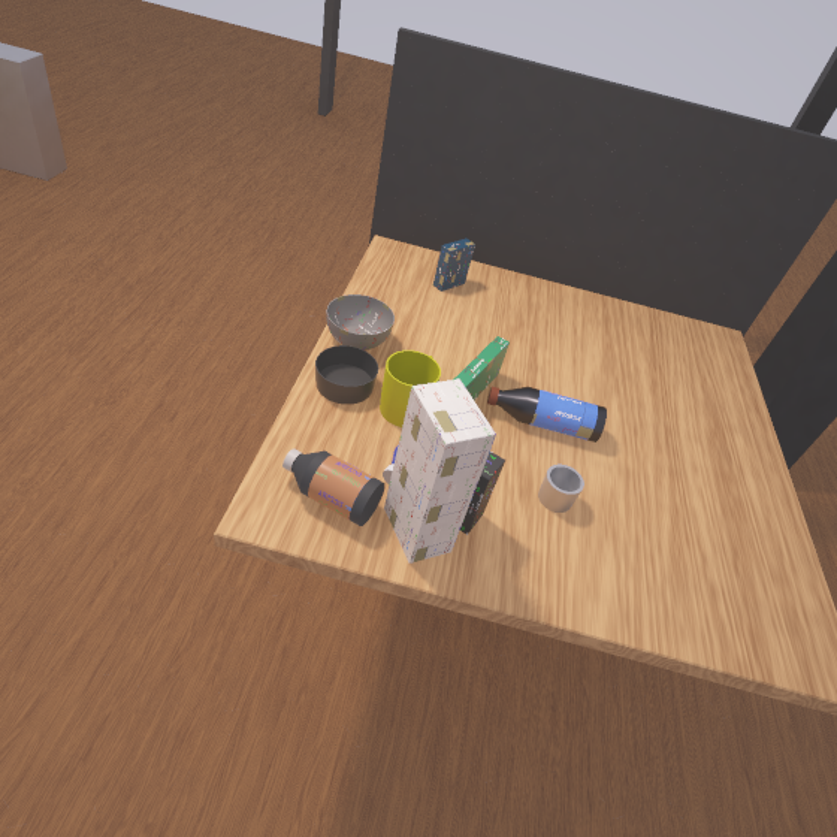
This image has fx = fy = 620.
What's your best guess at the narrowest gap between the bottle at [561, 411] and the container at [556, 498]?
~4 inches
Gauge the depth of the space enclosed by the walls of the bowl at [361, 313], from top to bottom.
~2 inches
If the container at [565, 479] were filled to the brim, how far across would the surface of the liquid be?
~2 inches
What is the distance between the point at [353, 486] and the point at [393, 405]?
~8 inches
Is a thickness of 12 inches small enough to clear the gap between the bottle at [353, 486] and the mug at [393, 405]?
No
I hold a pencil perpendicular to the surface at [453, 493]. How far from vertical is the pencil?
~90°
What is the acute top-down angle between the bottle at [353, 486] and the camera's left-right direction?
~28°
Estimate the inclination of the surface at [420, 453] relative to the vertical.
~0°
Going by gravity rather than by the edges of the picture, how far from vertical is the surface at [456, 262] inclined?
~1°
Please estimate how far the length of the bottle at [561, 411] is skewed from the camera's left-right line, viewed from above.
~11°
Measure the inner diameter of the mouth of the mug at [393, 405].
~3 inches
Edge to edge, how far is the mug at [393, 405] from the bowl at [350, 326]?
~3 inches
